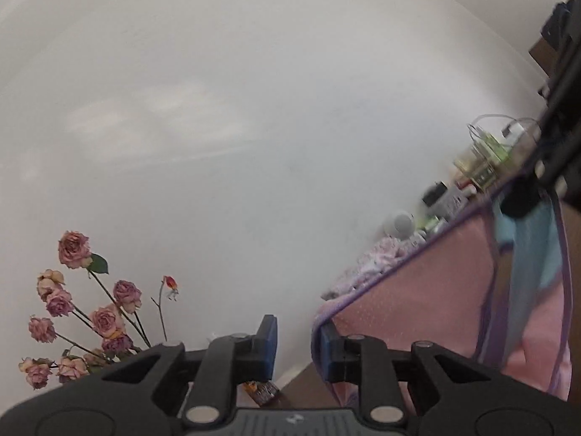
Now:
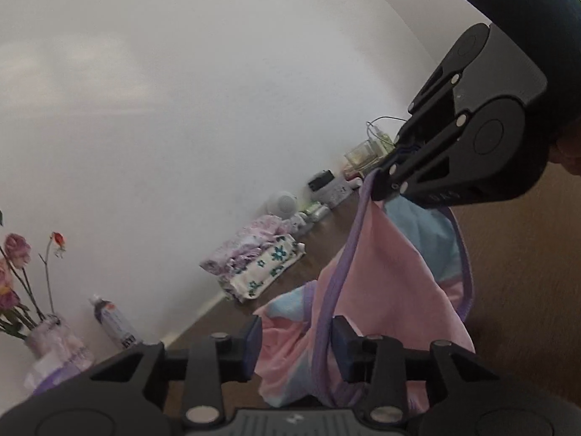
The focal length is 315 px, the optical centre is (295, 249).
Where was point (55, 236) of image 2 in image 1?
[166, 279]
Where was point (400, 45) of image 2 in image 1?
[477, 37]
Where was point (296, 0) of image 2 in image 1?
[364, 13]
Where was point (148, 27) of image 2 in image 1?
[226, 67]
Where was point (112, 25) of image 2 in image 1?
[190, 72]
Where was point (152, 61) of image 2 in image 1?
[239, 99]
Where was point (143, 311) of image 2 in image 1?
hidden
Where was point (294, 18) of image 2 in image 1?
[367, 32]
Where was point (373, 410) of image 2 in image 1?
on the gripper
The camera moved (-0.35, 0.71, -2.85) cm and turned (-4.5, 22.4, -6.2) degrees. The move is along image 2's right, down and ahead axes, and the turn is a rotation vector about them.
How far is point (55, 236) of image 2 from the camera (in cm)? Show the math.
In image 1: (166, 279)
Lens distortion: too large to triangulate
Depth by eye ≈ 52.7 cm
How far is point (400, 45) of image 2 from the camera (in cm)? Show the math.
In image 1: (477, 37)
Lens distortion: too large to triangulate
Depth by eye ≈ 123.7 cm
